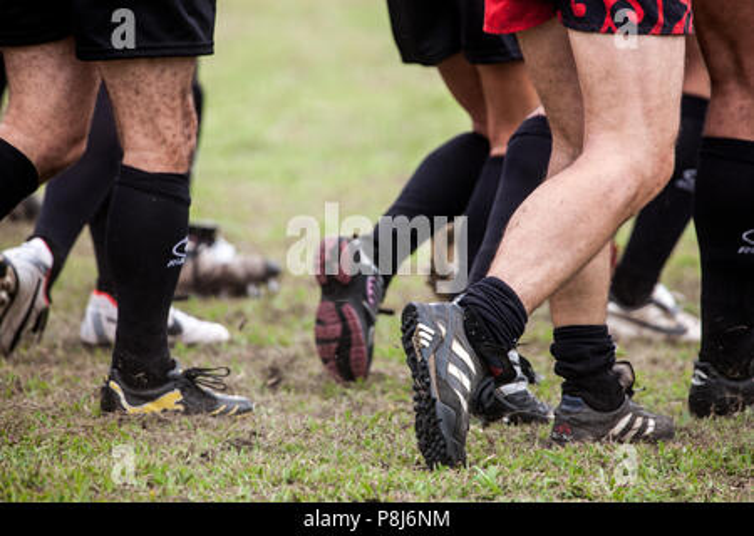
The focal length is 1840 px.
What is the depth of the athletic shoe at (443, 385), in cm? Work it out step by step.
Opposite edges: (434, 303), (459, 466)
Real size across the line of sight ≈ 34.9 cm
Apparent size = √((459 - 434)² + (466 - 303)²) = 165 px
Depth = focal length × real size / apparent size = 1840 × 34.9 / 165 = 389.2 cm
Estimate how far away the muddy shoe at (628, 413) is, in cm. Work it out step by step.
Opposite edges: (552, 423), (673, 423)
Real size across the line of sight ≈ 30.4 cm
Apparent size = 673 - 552 = 121 px
Depth = focal length × real size / apparent size = 1840 × 30.4 / 121 = 462.3 cm
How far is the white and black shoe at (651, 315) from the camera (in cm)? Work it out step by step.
Opposite edges: (607, 317), (700, 322)
Real size across the line of sight ≈ 37.1 cm
Apparent size = √((700 - 607)² + (322 - 317)²) = 93 px
Depth = focal length × real size / apparent size = 1840 × 37.1 / 93 = 734.0 cm
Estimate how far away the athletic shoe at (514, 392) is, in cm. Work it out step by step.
Opposite edges: (472, 411), (551, 411)
Real size across the line of sight ≈ 21.7 cm
Apparent size = 551 - 472 = 79 px
Depth = focal length × real size / apparent size = 1840 × 21.7 / 79 = 505.4 cm
